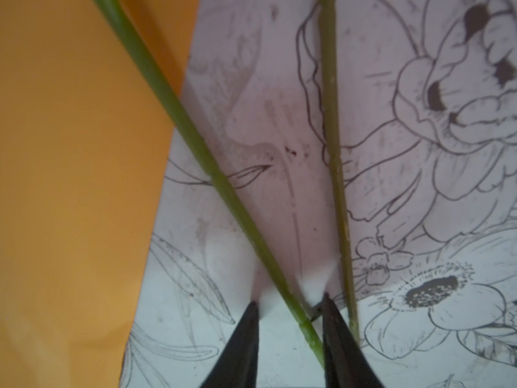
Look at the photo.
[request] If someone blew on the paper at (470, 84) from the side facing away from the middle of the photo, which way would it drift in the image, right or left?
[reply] left
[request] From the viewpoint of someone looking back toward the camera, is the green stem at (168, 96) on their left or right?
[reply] right
